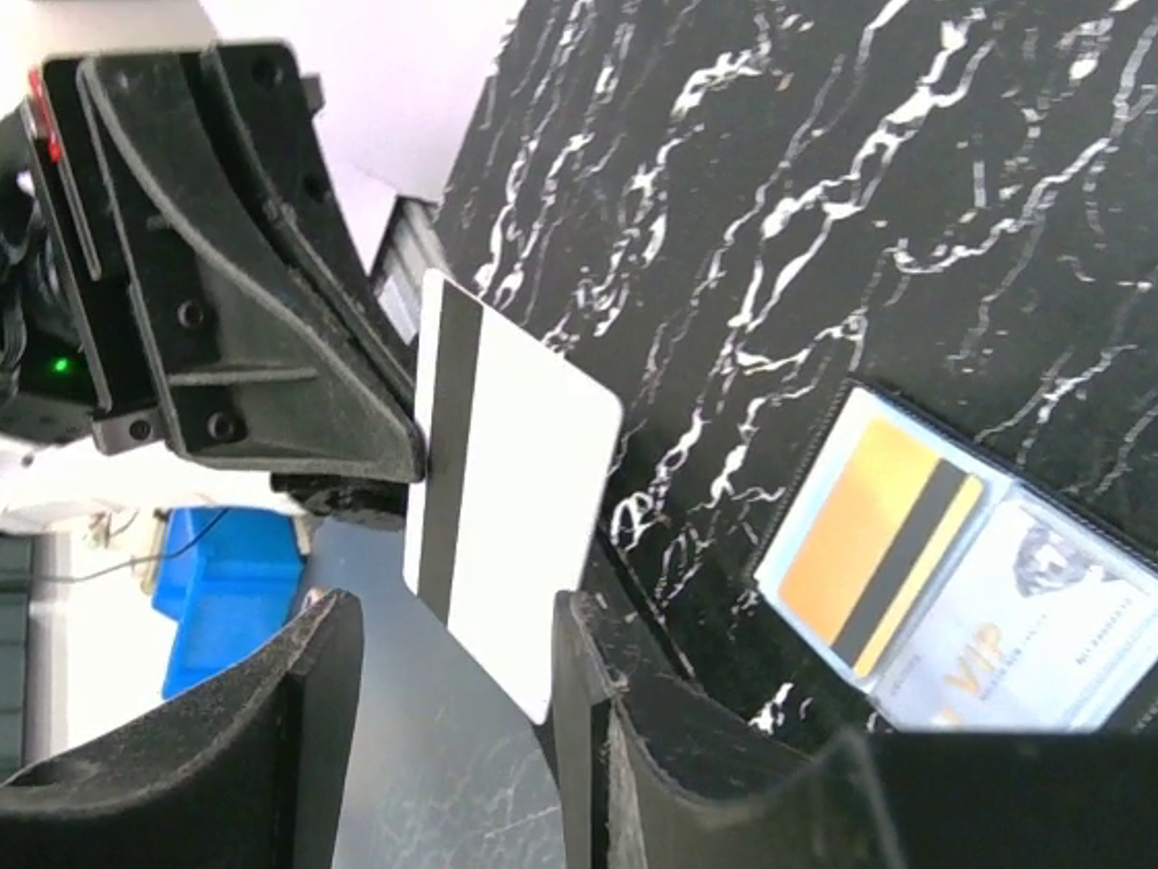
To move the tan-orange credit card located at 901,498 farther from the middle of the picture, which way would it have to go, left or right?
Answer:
Right
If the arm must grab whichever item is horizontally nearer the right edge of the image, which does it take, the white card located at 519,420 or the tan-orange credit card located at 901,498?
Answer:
The tan-orange credit card
